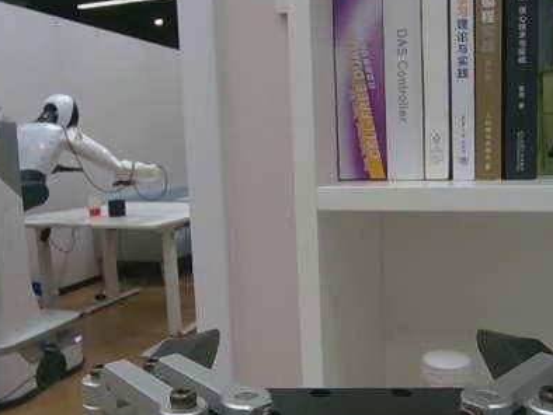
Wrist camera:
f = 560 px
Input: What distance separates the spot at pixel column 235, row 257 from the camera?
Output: 74 centimeters
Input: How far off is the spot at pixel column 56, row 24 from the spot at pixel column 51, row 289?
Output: 218 centimeters
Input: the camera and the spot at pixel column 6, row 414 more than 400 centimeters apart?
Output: nope
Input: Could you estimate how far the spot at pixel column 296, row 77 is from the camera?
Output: 42 centimeters
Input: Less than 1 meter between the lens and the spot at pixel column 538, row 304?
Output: yep
